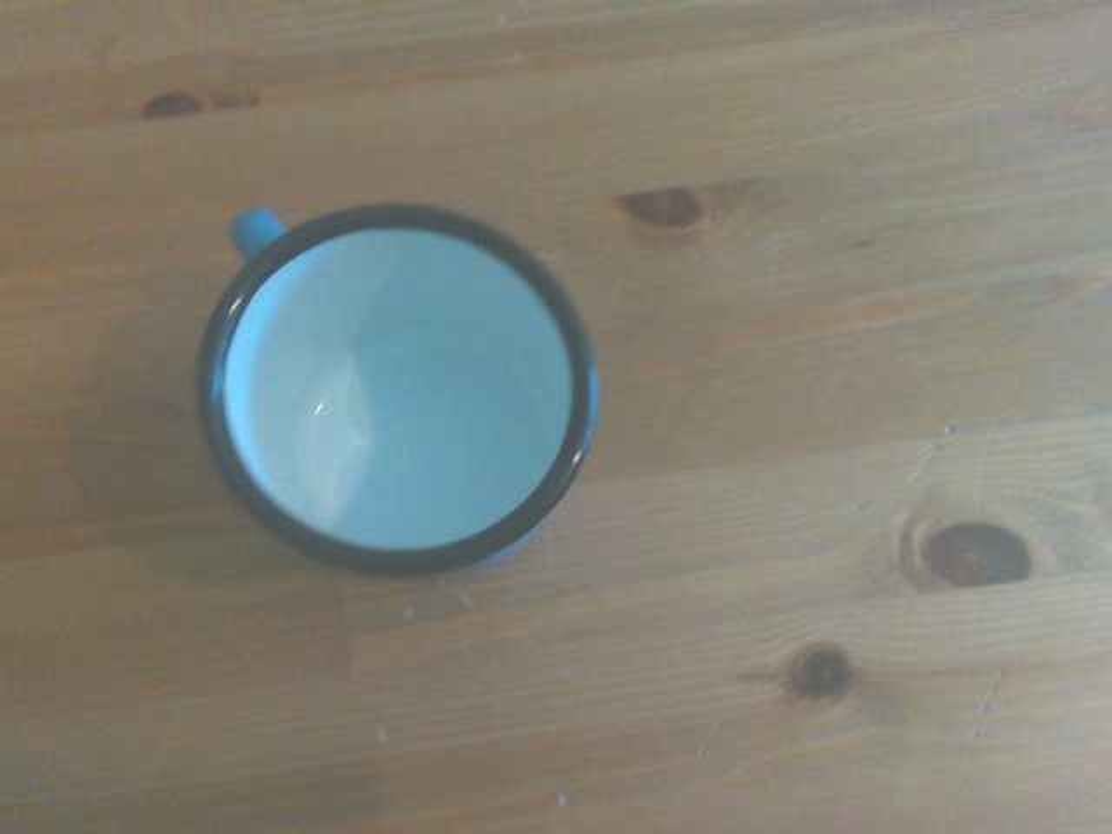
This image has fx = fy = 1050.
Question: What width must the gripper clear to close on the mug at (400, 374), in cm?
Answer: Approx. 10.0 centimeters.

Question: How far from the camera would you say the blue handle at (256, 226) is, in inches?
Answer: Approx. 11.5 inches.

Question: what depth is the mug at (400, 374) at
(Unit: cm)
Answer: Approx. 30.9 centimeters.

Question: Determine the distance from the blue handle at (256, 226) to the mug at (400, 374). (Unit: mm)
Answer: Approx. 57 millimeters.

